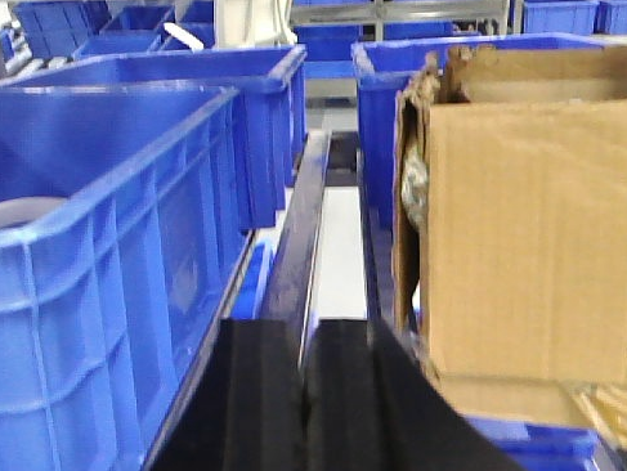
### I'd like the distance from the camera to the spot at pixel column 559, row 88.
60.3 cm

### Length of the straight line joining the spot at pixel column 8, row 224 and the spot at pixel column 59, row 133?
10.6 cm

### Looking at this photo, is the spot at pixel column 390, row 442 or the spot at pixel column 59, row 133 farther from where the picture was taken?
the spot at pixel column 59, row 133

### Say the depth of the spot at pixel column 8, row 224.
63.6 cm

### Which is further off, the spot at pixel column 228, row 73 or the spot at pixel column 295, row 357?
the spot at pixel column 228, row 73

### What's the camera's distance to the spot at pixel column 388, row 407?
9.1 cm

### Measure the straight-line distance from the spot at pixel column 228, row 73 to the spot at pixel column 390, row 442.
104.1 cm

